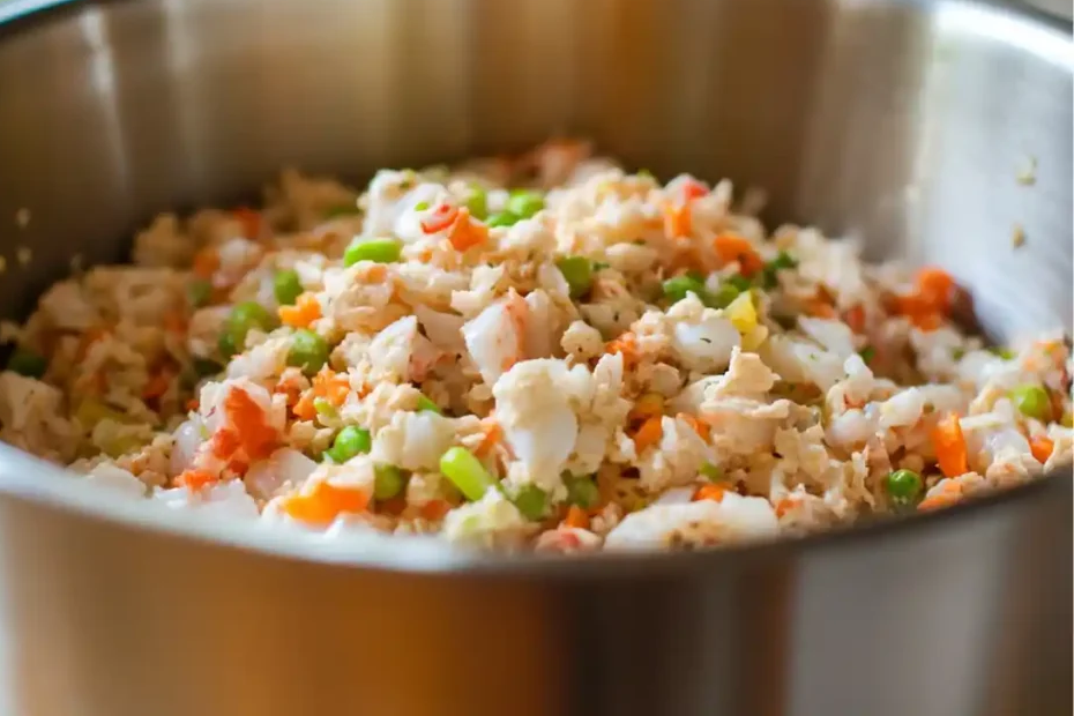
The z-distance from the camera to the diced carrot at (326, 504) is 35.6 centimeters.
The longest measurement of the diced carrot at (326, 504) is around 1.5 centimeters.
